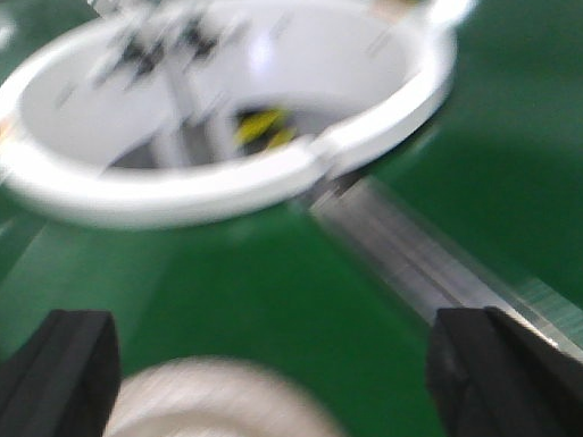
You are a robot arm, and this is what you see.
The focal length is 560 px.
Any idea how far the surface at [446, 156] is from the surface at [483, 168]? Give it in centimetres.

4.3 cm

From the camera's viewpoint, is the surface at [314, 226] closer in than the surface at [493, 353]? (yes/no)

No

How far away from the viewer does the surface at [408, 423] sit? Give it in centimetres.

40.8 cm

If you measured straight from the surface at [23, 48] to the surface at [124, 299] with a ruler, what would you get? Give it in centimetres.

72.3 cm

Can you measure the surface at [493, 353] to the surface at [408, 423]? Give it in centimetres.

32.3 cm

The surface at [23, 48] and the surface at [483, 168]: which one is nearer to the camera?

The surface at [483, 168]

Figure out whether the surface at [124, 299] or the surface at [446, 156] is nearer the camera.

The surface at [124, 299]

